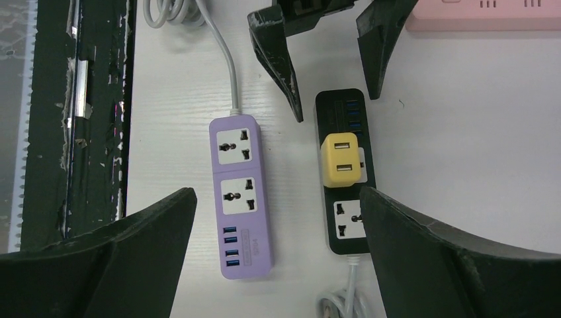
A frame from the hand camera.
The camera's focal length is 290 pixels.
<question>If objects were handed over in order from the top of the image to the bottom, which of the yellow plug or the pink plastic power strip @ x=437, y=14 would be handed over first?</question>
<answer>the pink plastic power strip</answer>
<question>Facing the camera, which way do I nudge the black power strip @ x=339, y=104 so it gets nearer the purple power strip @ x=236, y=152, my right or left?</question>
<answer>right</answer>
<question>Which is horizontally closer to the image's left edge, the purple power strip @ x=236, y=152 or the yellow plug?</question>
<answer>the purple power strip</answer>
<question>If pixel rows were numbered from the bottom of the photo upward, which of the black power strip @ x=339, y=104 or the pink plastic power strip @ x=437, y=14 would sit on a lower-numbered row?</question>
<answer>the black power strip</answer>
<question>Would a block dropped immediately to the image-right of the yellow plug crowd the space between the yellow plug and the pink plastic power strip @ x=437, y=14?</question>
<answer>yes</answer>
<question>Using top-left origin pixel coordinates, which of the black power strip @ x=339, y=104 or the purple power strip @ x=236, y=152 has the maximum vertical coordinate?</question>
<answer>the purple power strip</answer>
